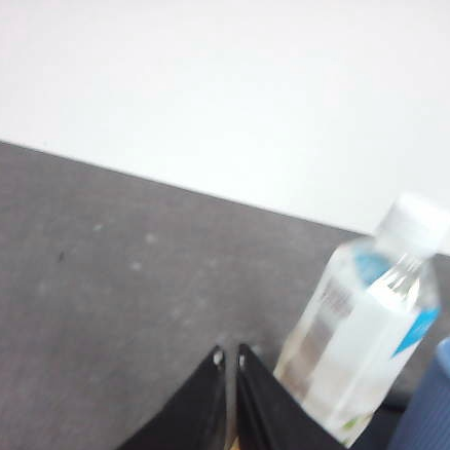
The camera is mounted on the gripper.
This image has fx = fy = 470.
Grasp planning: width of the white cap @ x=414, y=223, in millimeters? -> 29 mm.
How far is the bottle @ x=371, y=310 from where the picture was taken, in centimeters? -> 23 cm.
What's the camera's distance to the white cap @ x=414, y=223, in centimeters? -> 23 cm.
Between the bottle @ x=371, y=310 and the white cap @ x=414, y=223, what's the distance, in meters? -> 0.05 m.
